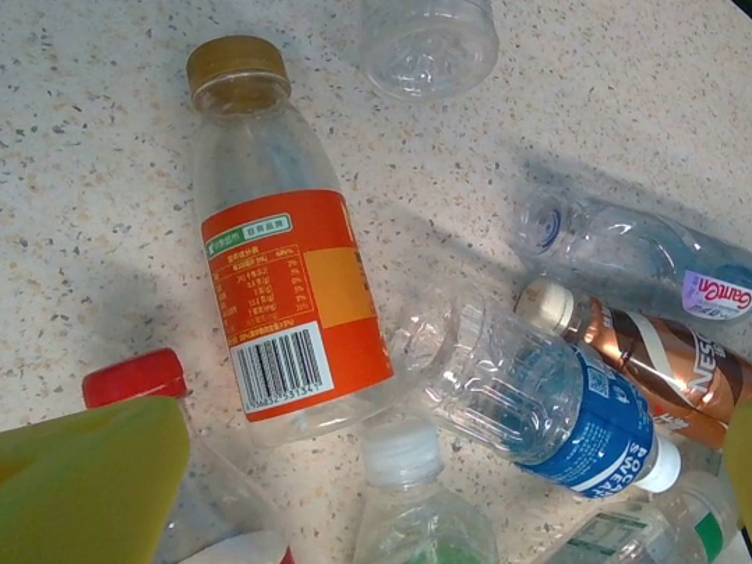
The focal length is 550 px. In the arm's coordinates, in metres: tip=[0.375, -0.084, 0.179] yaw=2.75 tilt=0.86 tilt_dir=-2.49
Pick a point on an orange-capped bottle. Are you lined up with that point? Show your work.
Orange-capped bottle: pixel (311, 365)
Spot straight below the gripper: (295, 395)
Offset right in the image ≈ 0.005 m
Offset up in the image ≈ 0.010 m
Image right, in the arm's axes = (cos(yaw), sin(yaw)) = (cos(2.75), sin(2.75)) = (-0.924, 0.382)
Image up, in the arm's axes = (-sin(yaw), cos(yaw)) = (-0.382, -0.924)
Move = offset right × image right + offset up × image up = 0.005 × (-0.924, 0.382) + 0.010 × (-0.382, -0.924) = (-0.008, -0.007) m
Goal = tip + move = (0.375, -0.084) + (-0.008, -0.007) = (0.367, -0.091) m
Distance to move = √((-0.008)² + (-0.007)²) = 0.011 m
Lined up (within 0.02 m)? 0.011 < 0.02, so yes
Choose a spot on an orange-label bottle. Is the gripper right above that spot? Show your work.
Orange-label bottle: pixel (296, 305)
Spot straight below the gripper: (295, 395)
Offset right in the image ≈ -0.001 m
Offset up in the image ≈ 0.030 m
Image right, in the arm's axes = (cos(yaw), sin(yaw)) = (cos(2.75), sin(2.75)) = (-0.924, 0.382)
Image up, in the arm's axes = (-sin(yaw), cos(yaw)) = (-0.382, -0.924)
Move = offset right × image right + offset up × image up = -0.001 × (-0.924, 0.382) + 0.030 × (-0.382, -0.924) = (-0.011, -0.028) m
Goal = tip + move = (0.375, -0.084) + (-0.011, -0.028) = (0.364, -0.112) m
Distance to move = √((-0.011)² + (-0.028)²) = 0.030 m
Lined up (within 0.02 m)? 0.030 ≥ 0.02, so no
